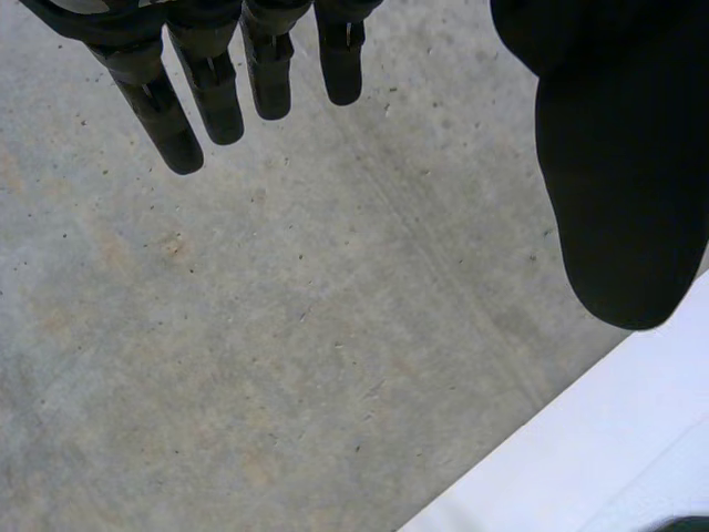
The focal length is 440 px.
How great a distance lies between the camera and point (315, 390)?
19.38 inches

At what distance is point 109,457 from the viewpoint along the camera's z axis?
0.46 m

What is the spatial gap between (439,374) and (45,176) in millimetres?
494

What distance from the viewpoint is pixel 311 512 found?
0.48m

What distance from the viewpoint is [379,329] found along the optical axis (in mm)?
509

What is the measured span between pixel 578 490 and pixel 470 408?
157mm

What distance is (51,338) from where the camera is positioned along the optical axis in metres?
0.46

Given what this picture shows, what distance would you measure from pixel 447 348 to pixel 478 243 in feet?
0.44

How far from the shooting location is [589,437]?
516 mm

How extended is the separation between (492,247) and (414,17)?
0.31 m

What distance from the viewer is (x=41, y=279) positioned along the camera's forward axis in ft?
1.52

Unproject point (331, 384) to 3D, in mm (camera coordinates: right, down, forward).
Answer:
(-27, 130, 496)

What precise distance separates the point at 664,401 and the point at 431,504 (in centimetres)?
31.3

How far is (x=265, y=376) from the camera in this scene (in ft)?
1.59

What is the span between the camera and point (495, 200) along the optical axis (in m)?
0.54

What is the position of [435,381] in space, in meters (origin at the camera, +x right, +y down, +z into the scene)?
(0.095, 0.132, 0.513)

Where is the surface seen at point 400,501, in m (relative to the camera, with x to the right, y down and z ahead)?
(0.051, 0.265, 0.494)

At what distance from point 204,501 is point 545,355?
0.43 meters
